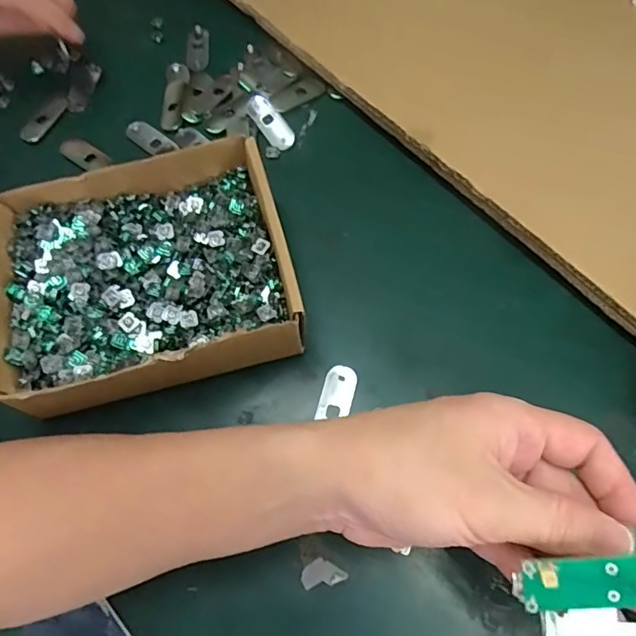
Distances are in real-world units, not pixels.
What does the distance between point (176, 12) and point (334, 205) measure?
0.244m

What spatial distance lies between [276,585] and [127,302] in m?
0.180

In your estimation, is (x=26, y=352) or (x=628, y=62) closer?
(x=26, y=352)

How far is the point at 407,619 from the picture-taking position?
0.856 feet

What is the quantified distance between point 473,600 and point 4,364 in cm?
27.2

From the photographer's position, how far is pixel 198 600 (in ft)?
0.874

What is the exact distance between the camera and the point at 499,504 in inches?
7.56

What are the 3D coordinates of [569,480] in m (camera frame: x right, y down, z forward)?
(0.109, 0.070, 0.224)

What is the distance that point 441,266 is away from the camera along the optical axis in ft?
1.111

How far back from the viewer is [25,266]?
310 mm

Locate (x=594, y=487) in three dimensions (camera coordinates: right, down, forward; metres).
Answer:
(0.115, 0.071, 0.217)

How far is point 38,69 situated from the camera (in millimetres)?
430

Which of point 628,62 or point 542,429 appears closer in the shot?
point 542,429

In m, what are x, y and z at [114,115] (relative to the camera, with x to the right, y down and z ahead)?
(-0.163, -0.162, 0.416)

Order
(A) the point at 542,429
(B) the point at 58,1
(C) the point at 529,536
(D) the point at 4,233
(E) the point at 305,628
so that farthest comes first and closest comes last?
(B) the point at 58,1 > (D) the point at 4,233 > (E) the point at 305,628 > (A) the point at 542,429 > (C) the point at 529,536

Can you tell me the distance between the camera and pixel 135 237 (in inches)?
13.07

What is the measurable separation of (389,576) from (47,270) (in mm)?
260

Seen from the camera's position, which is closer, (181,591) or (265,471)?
(265,471)

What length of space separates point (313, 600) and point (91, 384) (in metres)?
0.158

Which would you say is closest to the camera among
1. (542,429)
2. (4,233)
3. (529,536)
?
(529,536)

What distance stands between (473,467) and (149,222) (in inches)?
9.78

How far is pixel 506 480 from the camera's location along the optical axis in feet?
0.646

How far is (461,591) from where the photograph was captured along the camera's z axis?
0.264m
